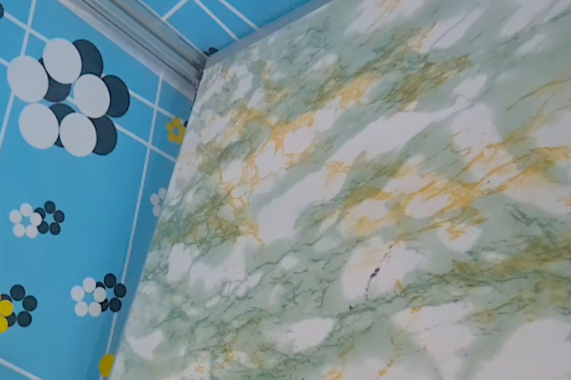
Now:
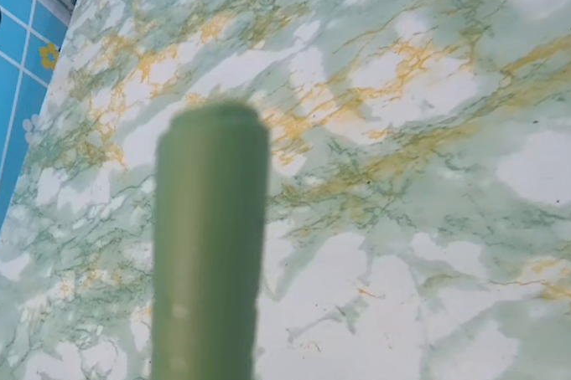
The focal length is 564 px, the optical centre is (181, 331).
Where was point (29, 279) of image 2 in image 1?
[163, 357]
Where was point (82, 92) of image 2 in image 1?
[212, 166]
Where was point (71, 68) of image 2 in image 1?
[199, 142]
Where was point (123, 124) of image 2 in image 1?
[257, 197]
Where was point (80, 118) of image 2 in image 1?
[211, 192]
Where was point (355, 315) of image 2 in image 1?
out of view
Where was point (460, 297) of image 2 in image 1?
out of view
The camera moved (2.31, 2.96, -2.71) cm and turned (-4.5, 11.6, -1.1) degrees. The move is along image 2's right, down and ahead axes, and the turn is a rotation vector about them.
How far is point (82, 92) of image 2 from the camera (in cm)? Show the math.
In image 1: (212, 166)
Lens distortion: small, but non-square pixels can throw off triangulation
Depth by eye ≈ 59.6 cm
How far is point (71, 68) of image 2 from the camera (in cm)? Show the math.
In image 1: (199, 142)
Lens distortion: small, but non-square pixels can throw off triangulation
Depth by eye ≈ 62.8 cm
